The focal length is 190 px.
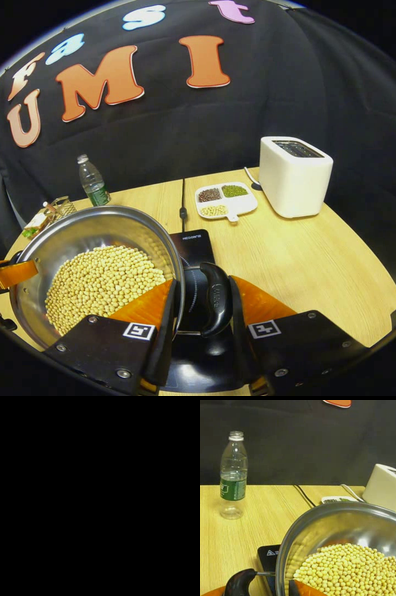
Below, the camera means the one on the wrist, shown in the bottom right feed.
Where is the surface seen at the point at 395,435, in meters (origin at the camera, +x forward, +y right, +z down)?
(0.840, 0.551, -0.373)

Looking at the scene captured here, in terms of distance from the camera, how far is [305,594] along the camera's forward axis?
0.394ft

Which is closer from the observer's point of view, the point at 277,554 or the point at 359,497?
the point at 277,554

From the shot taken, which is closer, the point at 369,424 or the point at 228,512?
the point at 228,512

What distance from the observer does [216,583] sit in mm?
259

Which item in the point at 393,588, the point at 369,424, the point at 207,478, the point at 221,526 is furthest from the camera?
the point at 369,424

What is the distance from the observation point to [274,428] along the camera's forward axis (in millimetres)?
620

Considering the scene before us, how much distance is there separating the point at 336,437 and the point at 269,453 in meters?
0.30

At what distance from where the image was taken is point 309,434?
26.81 inches

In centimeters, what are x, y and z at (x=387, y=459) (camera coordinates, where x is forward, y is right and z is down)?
(91.6, 51.5, -23.8)

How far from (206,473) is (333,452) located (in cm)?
54.1

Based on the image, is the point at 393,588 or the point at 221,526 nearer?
the point at 393,588

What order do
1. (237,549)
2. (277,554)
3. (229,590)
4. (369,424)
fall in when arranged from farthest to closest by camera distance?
(369,424) > (237,549) > (277,554) > (229,590)

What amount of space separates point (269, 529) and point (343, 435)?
0.57 meters

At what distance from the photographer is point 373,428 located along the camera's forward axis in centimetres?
76.8

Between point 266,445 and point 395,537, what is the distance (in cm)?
55.3

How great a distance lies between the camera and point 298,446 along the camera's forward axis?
2.276ft

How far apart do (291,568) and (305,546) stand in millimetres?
41

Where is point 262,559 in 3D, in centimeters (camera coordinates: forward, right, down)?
(27.4, -5.3, 11.3)

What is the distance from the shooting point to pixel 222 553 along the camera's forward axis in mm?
327

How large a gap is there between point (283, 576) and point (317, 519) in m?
0.11

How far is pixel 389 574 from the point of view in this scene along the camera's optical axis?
0.24m

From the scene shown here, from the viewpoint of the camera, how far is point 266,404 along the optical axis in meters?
0.56
